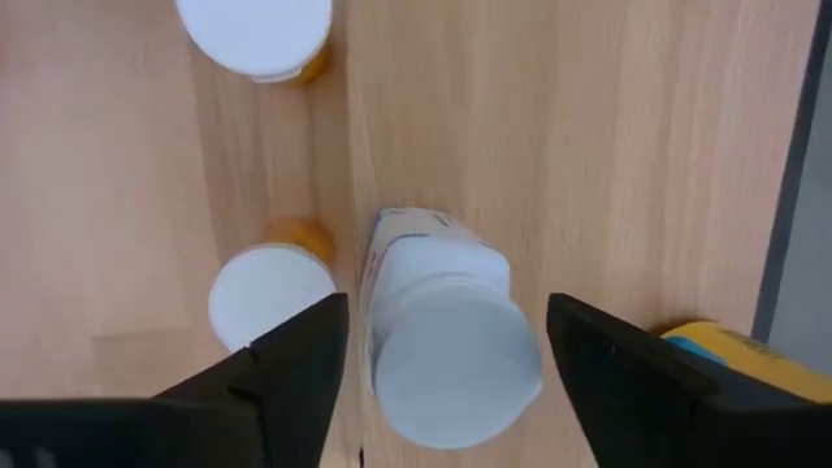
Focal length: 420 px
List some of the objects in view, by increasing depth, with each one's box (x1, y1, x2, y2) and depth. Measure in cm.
1. white bottle: [361, 208, 541, 448], 9.4 cm
2. yellow container: [177, 0, 333, 83], 12.8 cm
3. yellow container: [208, 217, 337, 352], 14.5 cm
4. yellow container: [662, 321, 832, 403], 16.3 cm

